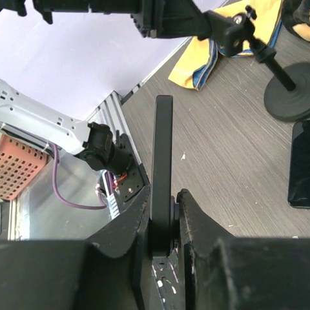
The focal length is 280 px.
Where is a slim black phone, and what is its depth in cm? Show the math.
Pixel: (162, 148)
Edge pixels: (160, 255), (162, 95)
Span in pixels = sqrt((162 - 160)^2 + (255 - 95)^2) = 160 px
Physical span: about 6.3 cm
Depth = focal length * physical span / span in pixels = 280 * 6.3 / 160 = 11.0 cm
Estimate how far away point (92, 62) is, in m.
0.829
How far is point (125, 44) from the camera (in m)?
0.821
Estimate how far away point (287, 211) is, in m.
0.428
